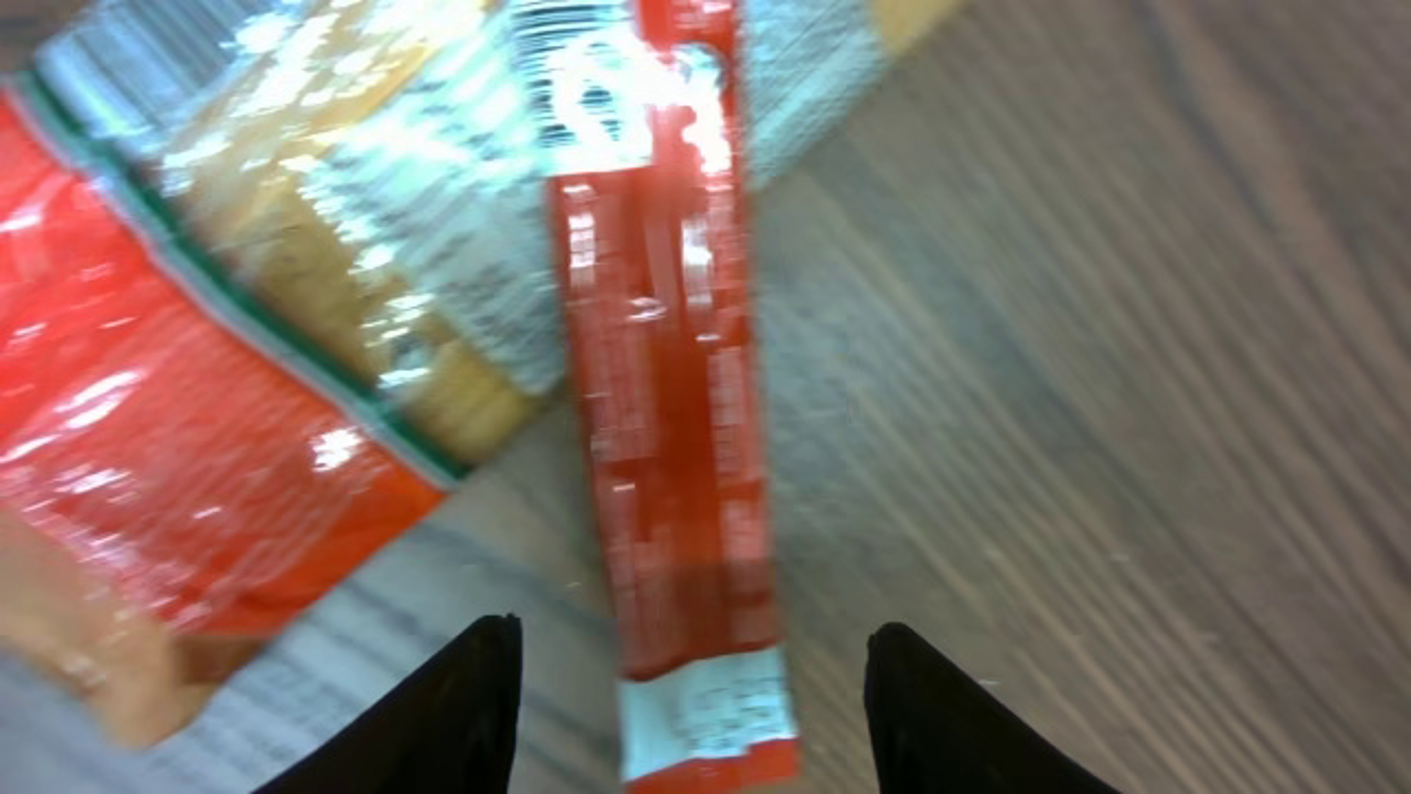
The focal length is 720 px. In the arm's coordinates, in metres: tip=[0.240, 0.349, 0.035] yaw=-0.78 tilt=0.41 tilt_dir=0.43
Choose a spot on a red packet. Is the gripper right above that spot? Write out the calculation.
Red packet: at (629, 73)
Spot straight below the gripper: (677, 599)
Offset right in the image ≈ -0.009 m
Offset up in the image ≈ 0.079 m
Image right, in the arm's axes = (cos(yaw), sin(yaw)) = (cos(-0.78), sin(-0.78)) = (0.711, -0.703)
Image up, in the arm's axes = (-sin(yaw), cos(yaw)) = (0.703, 0.711)
Move = offset right × image right + offset up × image up = -0.009 × (0.711, -0.703) + 0.079 × (0.703, 0.711) = (0.049, 0.062) m
New position = tip + move = (0.240, 0.349) + (0.049, 0.062) = (0.289, 0.411) m
Length of the move = √(0.049² + 0.062²) = 0.079 m
Lined up (within 0.02 m)? 0.079 ≥ 0.02, so no
